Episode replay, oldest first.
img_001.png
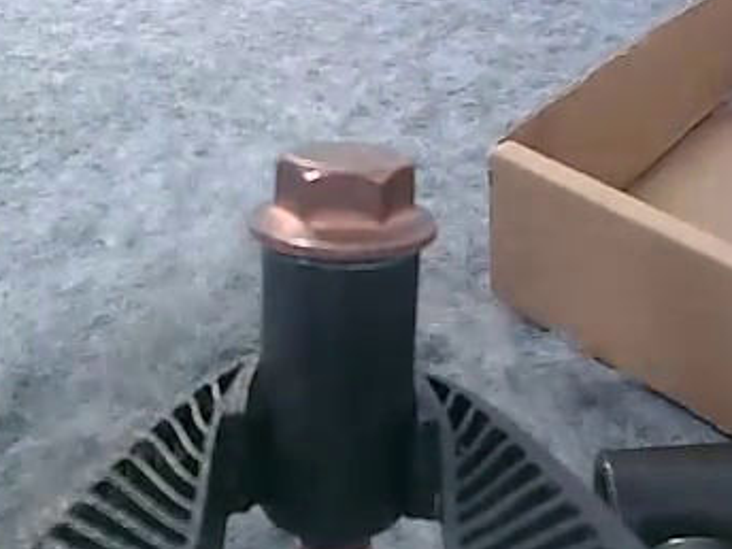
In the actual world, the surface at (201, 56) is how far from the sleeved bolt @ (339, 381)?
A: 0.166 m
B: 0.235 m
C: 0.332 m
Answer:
B: 0.235 m
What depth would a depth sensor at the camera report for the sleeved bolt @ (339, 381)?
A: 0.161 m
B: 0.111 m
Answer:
B: 0.111 m
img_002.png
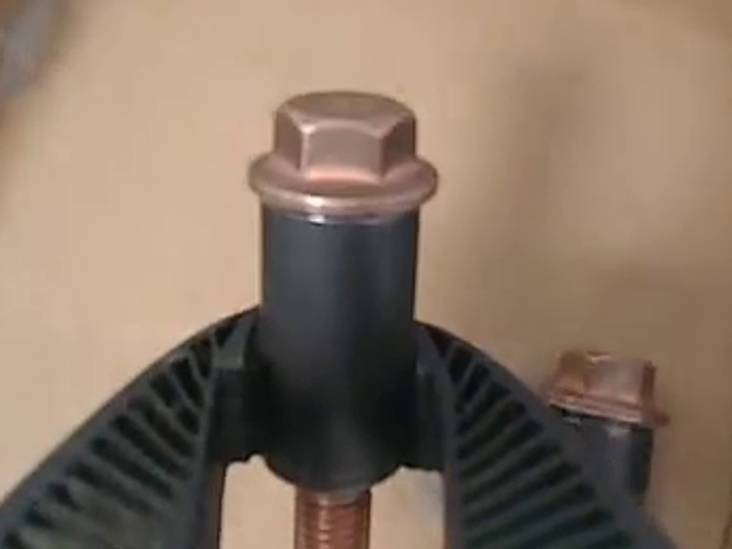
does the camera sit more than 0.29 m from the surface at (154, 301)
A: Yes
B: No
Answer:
B: No
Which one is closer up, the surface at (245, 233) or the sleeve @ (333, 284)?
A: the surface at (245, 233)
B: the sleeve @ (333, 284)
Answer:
B: the sleeve @ (333, 284)
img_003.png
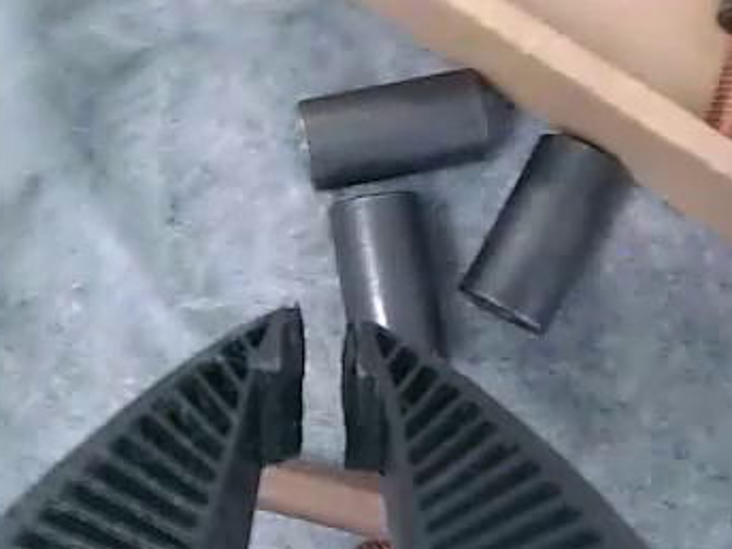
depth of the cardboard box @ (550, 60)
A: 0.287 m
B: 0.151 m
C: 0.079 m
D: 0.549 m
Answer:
B: 0.151 m
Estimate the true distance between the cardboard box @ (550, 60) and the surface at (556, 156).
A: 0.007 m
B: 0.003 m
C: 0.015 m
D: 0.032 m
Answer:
D: 0.032 m
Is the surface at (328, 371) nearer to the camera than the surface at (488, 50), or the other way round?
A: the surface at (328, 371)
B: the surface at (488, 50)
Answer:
B: the surface at (488, 50)
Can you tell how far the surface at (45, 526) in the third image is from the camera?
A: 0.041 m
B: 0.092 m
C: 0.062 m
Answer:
B: 0.092 m
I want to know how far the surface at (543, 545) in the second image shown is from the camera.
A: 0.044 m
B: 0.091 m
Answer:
B: 0.091 m
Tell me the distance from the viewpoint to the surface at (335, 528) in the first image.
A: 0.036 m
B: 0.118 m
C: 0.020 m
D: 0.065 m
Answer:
B: 0.118 m
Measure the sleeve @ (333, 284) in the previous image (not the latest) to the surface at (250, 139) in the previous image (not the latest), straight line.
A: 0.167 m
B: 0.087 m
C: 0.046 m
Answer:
B: 0.087 m
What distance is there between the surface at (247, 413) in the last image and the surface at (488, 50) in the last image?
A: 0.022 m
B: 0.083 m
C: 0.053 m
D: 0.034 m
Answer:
B: 0.083 m
